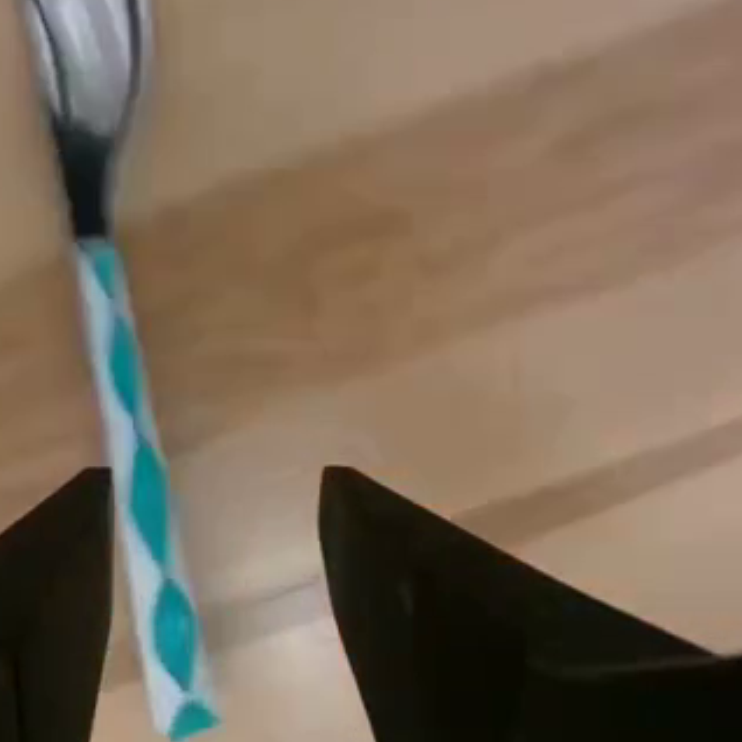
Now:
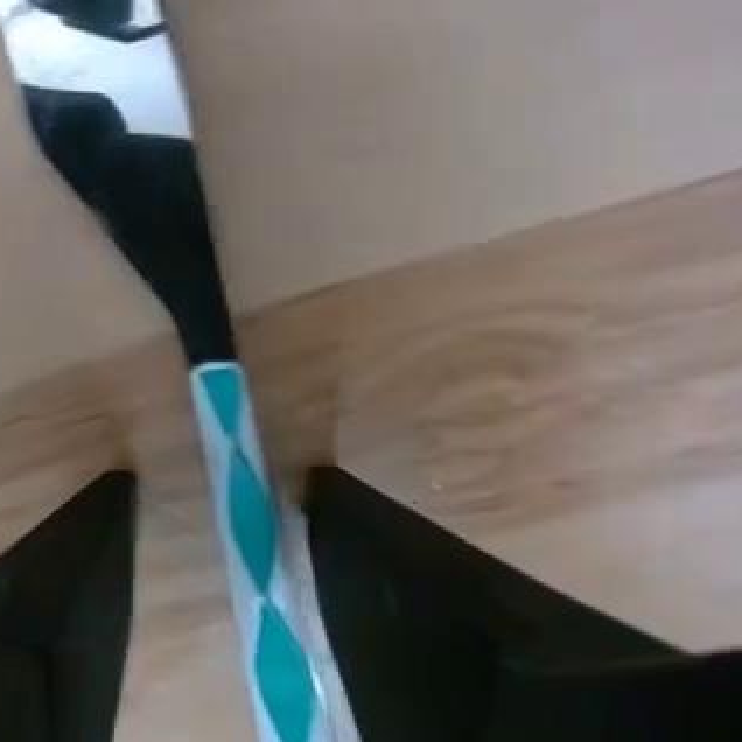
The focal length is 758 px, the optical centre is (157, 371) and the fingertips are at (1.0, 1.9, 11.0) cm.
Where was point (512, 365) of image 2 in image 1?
[374, 232]
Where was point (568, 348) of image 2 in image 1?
[414, 217]
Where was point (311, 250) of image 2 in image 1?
[225, 138]
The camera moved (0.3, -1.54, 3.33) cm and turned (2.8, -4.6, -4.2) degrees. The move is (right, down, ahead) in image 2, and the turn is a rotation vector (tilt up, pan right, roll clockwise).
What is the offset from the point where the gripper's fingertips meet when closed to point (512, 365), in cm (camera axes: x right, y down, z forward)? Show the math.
Same point in image 1: (374, 232)
Lens distortion: small
With the camera's turn undone = (374, 232) rotated by (-2.8, 4.6, 4.2) degrees = (448, 286)
Disparity in y = 286 - 365 = -79 px
Pixels from centre = 286 - 371 = -85 px
Depth = (focal length · move down - pixels from centre · move ahead) / disparity = (758 · (-1.54) - (-85) · 3.33) / (-79) = (-1167.32 - (-283.05)) / (-79) = -884.27 / (-79) = 11.2 cm
Right of the camera = (x - centre x) · depth / focal length = (512 - 157) · 11.2 / 758 = 5.2 cm
Down from the camera = (y - centre y) · depth / focal length = (365 - 371) · 11.2 / 758 = -0.1 cm
From the fingertips = (right, down, depth) - fingertips = (5.2, -0.1, 11.2) - (1.0, 1.9, 11.0) = (4.2, -2.0, 0.2) cm
If I closed now, would that point be between the fingertips? maybe
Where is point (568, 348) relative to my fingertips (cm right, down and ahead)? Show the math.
Same point in image 1: (414, 217)
Lens distortion: small
With the camera's turn undone = (414, 217) rotated by (-2.8, 4.6, 4.2) degrees = (491, 273)
Disparity in x = 491 - 568 = -77 px
Pixels from centre = 491 - 157 = 334 px
Depth = (focal length · move right - pixels from centre · move ahead) / disparity = (758 · 0.3 - 334 · 3.33) / (-77) = (227.4 - 1112.22) / (-77) = -884.82 / (-77) = 11.5 cm
Right of the camera = (x - centre x) · depth / focal length = (568 - 157) · 11.5 / 758 = 6.2 cm
Down from the camera = (y - centre y) · depth / focal length = (348 - 371) · 11.5 / 758 = -0.3 cm
From the fingertips = (right, down, depth) - fingertips = (6.2, -0.3, 11.5) - (1.0, 1.9, 11.0) = (5.2, -2.2, 0.5) cm
If I closed now, would that point be between the fingertips? no
